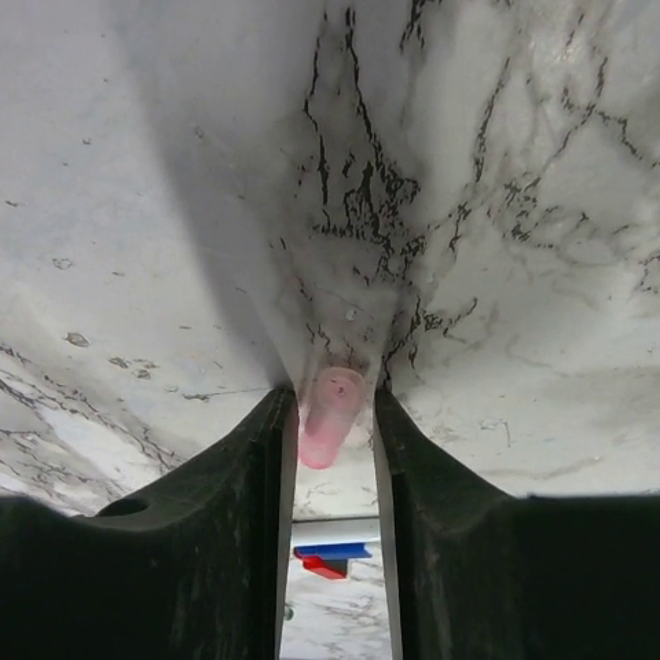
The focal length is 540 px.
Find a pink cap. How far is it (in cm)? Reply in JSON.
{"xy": [337, 392], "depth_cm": 14.2}
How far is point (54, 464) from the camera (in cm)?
19.8
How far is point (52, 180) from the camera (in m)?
0.093
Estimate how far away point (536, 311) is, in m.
0.115
